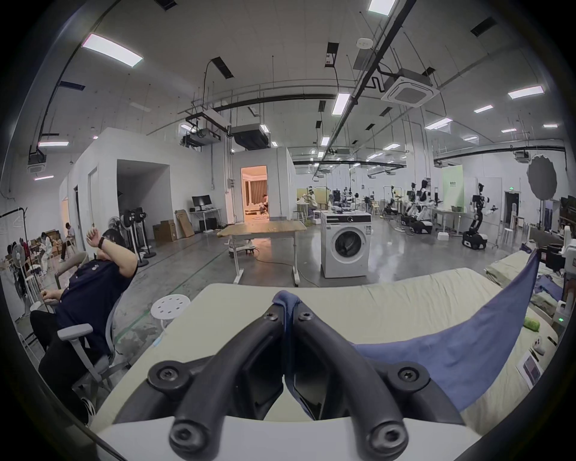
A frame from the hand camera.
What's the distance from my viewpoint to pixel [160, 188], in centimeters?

I'd say 417.4 centimeters.

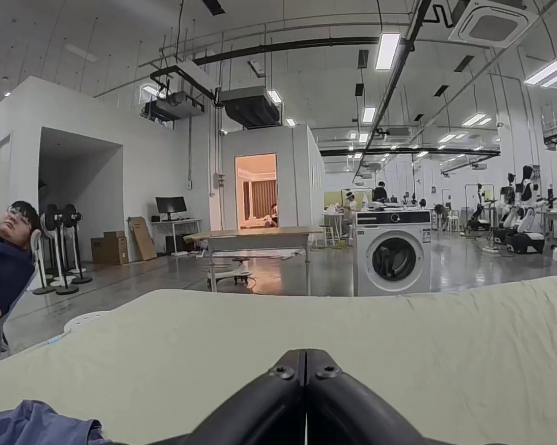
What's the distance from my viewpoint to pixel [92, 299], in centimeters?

I'd say 265.1 centimeters.

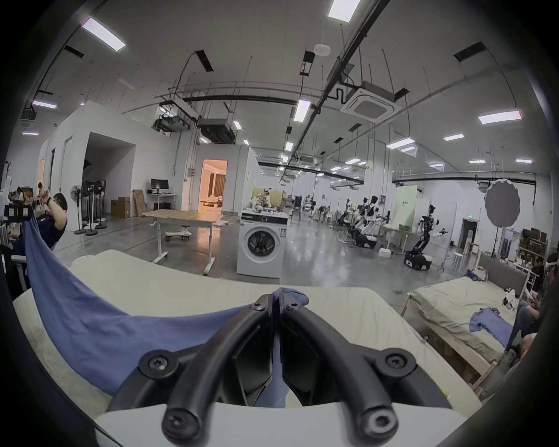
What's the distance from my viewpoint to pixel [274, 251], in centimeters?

I'd say 206.3 centimeters.

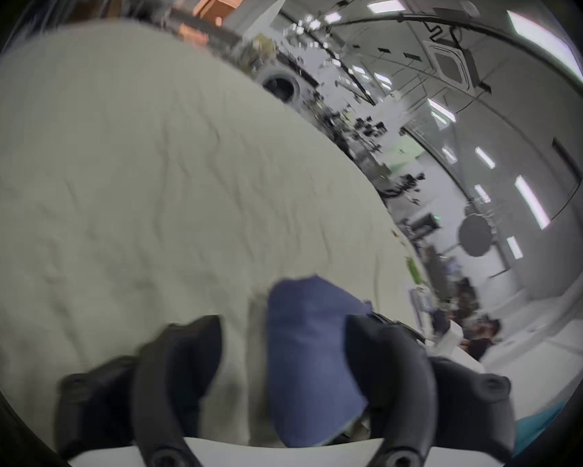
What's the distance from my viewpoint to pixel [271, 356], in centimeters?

I'd say 15.0 centimeters.

